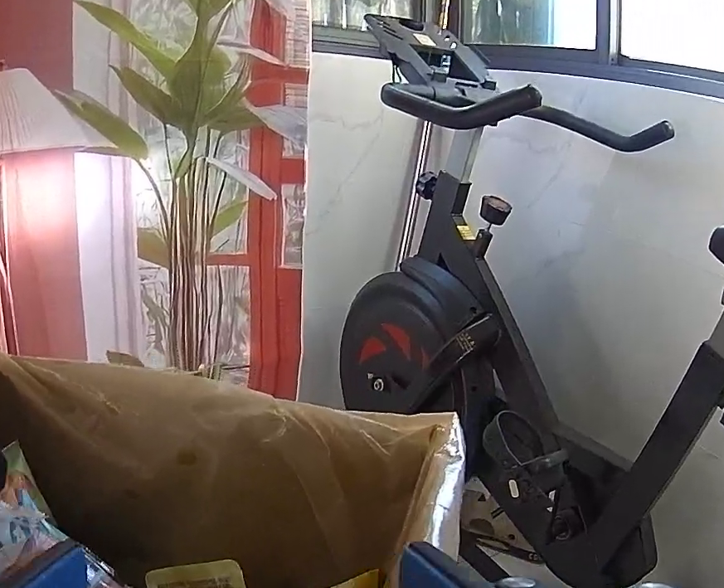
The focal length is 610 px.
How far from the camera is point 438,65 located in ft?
3.673

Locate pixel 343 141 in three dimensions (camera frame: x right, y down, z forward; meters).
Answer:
(-0.033, -0.353, 1.408)

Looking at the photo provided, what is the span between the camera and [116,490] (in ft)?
1.017

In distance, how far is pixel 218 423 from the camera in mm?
297

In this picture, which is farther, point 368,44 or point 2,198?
point 368,44

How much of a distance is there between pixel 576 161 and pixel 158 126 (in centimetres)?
80.6

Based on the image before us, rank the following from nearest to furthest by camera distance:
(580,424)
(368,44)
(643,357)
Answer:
(643,357)
(580,424)
(368,44)

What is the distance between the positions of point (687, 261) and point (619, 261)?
15.8cm

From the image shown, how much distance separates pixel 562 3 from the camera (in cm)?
131.7

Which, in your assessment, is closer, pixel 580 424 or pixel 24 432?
pixel 24 432

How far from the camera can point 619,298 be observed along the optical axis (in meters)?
1.142

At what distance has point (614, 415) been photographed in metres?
1.160

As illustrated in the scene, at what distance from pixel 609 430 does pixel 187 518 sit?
106.7cm

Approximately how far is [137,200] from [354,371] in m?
0.687

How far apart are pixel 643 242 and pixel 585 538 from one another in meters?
0.540

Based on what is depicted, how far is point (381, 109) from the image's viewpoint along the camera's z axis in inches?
56.45

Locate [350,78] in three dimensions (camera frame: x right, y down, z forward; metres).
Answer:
(-0.011, -0.496, 1.368)

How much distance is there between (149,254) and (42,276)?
0.549 ft

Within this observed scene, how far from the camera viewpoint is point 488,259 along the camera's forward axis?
4.671 ft

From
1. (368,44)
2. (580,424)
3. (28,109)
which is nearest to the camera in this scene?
(28,109)

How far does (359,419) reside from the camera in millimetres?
292

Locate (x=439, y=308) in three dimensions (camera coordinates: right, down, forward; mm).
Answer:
(144, 24, 1152)

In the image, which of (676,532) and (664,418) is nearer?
(664,418)
